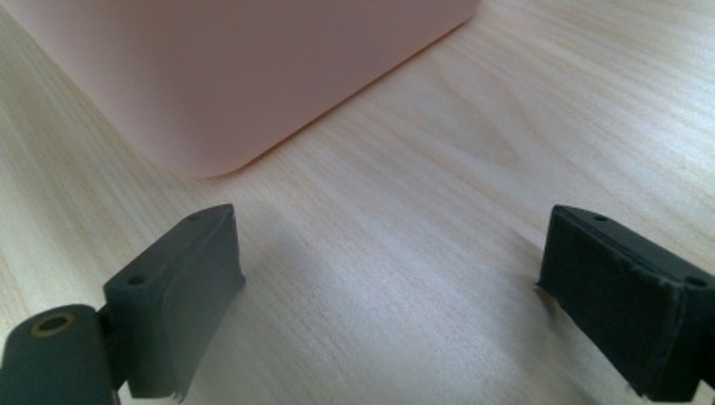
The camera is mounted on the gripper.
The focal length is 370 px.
**The point at (349, 37) or the point at (172, 383), farther from camera?**
the point at (349, 37)

**How far away does the point at (96, 260) sit from the point where this was shot in millimetres?**
147 millimeters

**Compute the depth of the point at (238, 208) in camera coordinates. Report lengths in millimetres.**
155 millimeters

**The point at (139, 259) or the point at (481, 274), farther from camera?**
the point at (481, 274)

**Guess how far the point at (203, 105) is from the lens. Report lengths in millimetres.**
132 millimeters

**Compute the norm of the vector from the point at (139, 259) to the point at (349, 37). Report lengths in millimetres.**
121 millimeters

